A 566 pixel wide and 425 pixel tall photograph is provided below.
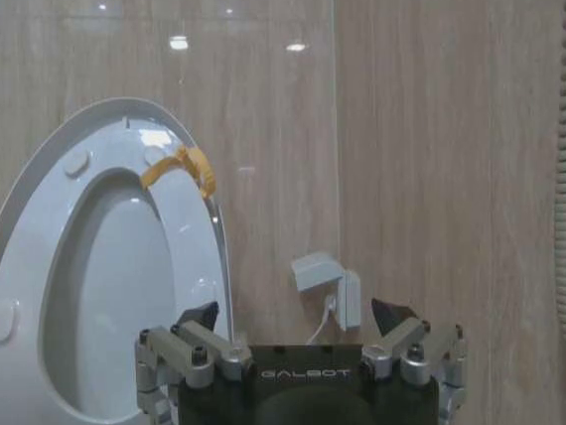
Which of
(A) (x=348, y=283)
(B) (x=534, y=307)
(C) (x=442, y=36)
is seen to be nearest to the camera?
(B) (x=534, y=307)

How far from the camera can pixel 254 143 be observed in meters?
0.854

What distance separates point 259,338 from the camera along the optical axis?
0.866m

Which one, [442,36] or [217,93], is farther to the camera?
[217,93]

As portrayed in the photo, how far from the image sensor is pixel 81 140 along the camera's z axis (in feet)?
1.833

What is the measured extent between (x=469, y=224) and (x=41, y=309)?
61.5 cm

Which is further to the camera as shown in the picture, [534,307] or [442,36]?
[442,36]

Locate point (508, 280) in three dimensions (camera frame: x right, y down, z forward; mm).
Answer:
(245, 55, 345)

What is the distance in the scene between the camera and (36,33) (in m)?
0.773

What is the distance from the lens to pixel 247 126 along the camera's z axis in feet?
2.787

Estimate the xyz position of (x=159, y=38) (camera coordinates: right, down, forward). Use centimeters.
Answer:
(-31.3, -33.1, 81.0)

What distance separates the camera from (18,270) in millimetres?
489

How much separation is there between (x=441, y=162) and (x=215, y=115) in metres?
0.569

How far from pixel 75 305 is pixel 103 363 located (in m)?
0.087

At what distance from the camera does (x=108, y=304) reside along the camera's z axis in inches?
21.71

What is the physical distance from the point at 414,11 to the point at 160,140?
453mm

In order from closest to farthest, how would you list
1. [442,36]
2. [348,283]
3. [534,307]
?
1. [534,307]
2. [442,36]
3. [348,283]

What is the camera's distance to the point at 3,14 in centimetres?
76.5

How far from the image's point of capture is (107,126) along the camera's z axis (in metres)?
0.573

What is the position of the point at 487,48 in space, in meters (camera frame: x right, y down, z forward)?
(0.237, -0.143, 0.369)

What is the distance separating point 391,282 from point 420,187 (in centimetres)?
16.8

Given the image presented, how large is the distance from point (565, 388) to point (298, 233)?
630 millimetres

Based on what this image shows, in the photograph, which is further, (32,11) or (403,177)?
(32,11)
